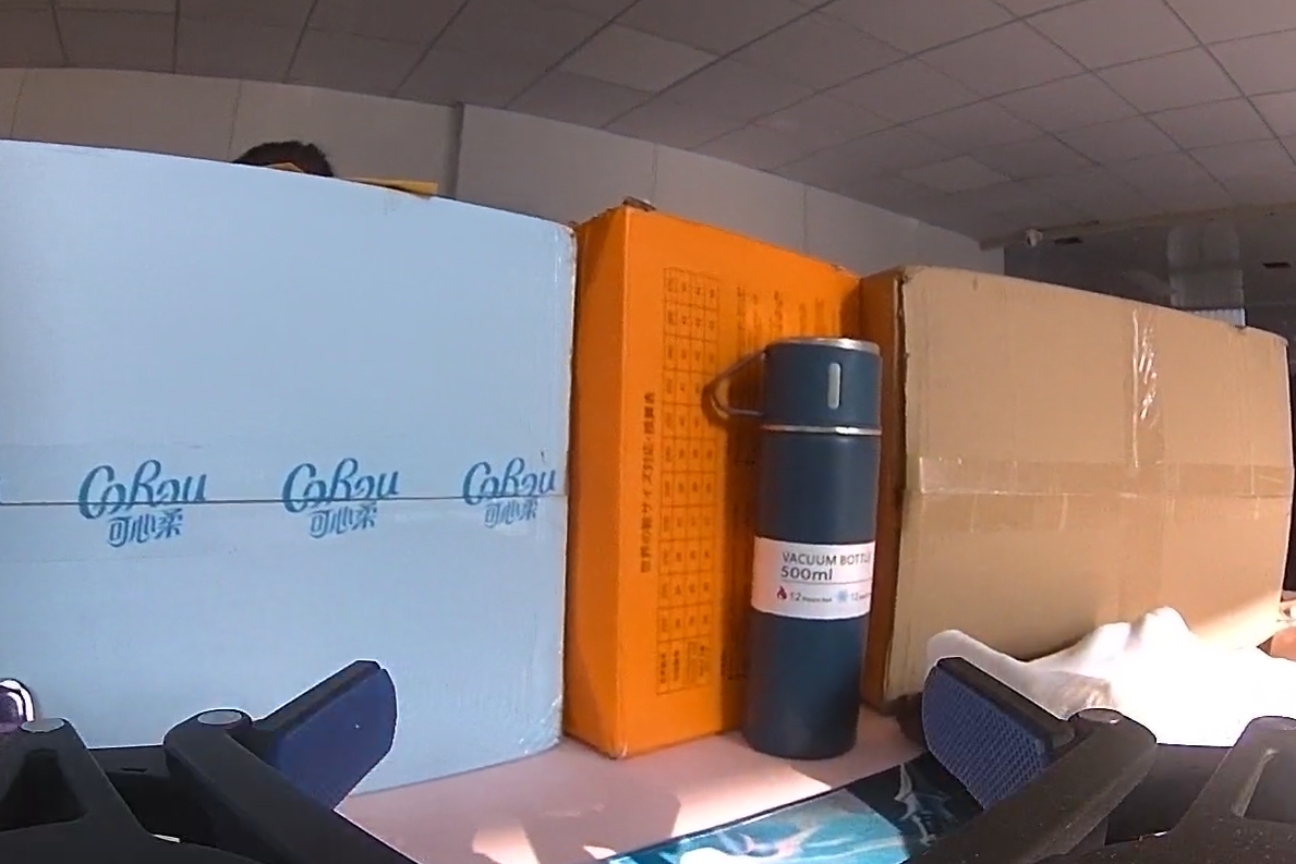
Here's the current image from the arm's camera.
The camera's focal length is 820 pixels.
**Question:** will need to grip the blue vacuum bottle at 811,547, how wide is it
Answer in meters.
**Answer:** 0.064

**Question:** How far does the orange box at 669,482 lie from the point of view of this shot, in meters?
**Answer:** 0.423

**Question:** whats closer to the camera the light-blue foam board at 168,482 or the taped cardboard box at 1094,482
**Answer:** light-blue foam board

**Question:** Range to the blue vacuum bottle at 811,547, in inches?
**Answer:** 16.1

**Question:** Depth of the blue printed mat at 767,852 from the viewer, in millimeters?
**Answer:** 304

